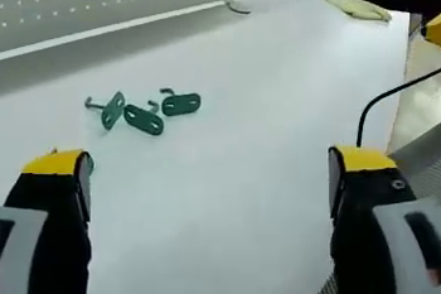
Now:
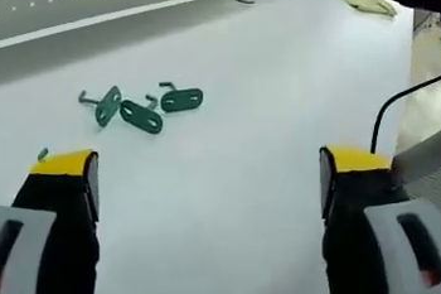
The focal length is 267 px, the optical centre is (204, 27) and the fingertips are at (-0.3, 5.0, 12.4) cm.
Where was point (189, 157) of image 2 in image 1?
[189, 159]
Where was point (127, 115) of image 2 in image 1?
[131, 118]
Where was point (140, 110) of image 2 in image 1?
[143, 113]
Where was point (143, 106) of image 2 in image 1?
[146, 110]
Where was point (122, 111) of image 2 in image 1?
[126, 115]
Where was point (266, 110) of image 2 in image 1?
[262, 114]
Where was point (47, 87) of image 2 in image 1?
[53, 94]
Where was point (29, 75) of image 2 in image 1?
[37, 82]
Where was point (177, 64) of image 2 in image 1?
[177, 72]
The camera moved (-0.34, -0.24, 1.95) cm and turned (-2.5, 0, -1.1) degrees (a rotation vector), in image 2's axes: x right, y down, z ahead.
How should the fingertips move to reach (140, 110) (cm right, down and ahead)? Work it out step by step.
Same point in image 1: (143, 113)
Lens distortion: too large to triangulate
Depth by eye ≈ 22.7 cm
Right of the camera ≈ -5.7 cm
Down from the camera ≈ 7.4 cm
Offset = (right, down, depth) - fingertips = (-5.7, 7.4, 22.7) - (-0.3, 5.0, 12.4) = (-5.4, 2.4, 10.3) cm
If I closed now, would that point be between the fingertips? no
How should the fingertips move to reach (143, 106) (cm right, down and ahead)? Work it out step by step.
Same point in image 1: (146, 110)
Lens distortion: too large to triangulate
Depth by eye ≈ 22.6 cm
Right of the camera ≈ -5.4 cm
Down from the camera ≈ 7.0 cm
Offset = (right, down, depth) - fingertips = (-5.4, 7.0, 22.6) - (-0.3, 5.0, 12.4) = (-5.1, 2.0, 10.2) cm
If I closed now, would that point be between the fingertips? no
